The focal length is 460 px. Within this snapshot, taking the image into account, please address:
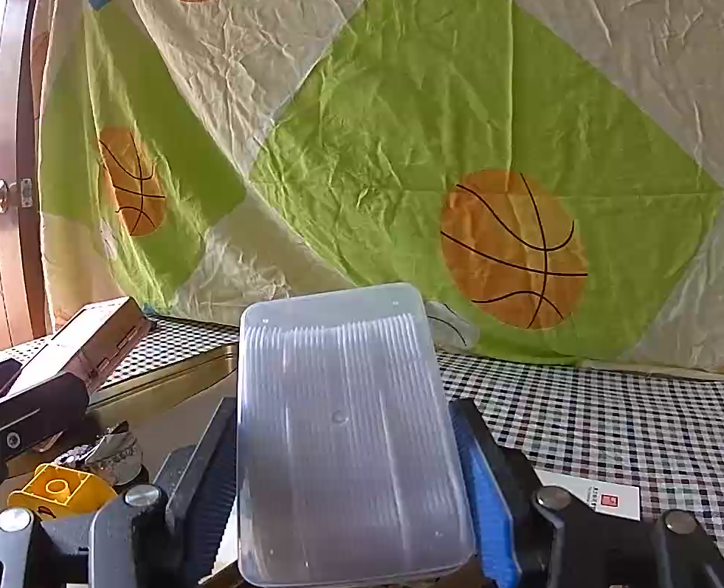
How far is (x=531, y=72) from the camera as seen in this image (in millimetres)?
382

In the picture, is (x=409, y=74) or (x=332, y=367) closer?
(x=332, y=367)

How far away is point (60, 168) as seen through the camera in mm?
605

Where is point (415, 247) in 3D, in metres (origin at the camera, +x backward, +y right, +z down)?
(-0.462, 0.055, -0.048)

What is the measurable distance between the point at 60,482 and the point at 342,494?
0.186m

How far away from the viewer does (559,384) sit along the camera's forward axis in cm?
42.4

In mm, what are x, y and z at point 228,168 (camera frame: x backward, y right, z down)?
(-538, -167, -158)

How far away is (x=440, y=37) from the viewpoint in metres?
0.402

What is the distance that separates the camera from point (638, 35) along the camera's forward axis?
0.335m

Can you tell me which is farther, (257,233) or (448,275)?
(257,233)

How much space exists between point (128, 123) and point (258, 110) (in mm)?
224

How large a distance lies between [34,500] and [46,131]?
2.182ft

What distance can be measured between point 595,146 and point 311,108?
298 millimetres

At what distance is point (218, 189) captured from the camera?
0.546 metres

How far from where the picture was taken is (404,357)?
0.379 feet

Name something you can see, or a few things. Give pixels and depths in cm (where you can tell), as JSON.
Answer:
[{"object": "white card", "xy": [598, 495], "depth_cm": 21.9}, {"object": "clear plastic box", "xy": [347, 432]}]

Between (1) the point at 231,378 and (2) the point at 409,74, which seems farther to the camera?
(2) the point at 409,74

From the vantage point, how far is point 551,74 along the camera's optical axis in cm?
37.6
